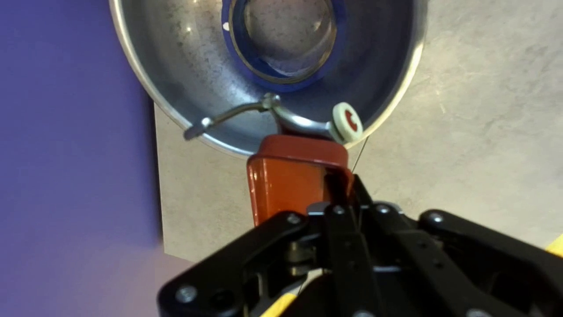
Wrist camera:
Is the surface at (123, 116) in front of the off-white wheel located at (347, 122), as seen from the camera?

no

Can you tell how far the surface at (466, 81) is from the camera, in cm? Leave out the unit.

26.4

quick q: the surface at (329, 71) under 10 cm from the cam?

no

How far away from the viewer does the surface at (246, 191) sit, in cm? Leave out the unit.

40.2

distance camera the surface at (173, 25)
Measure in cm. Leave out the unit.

25.8

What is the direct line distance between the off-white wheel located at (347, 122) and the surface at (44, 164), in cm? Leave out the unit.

25.3

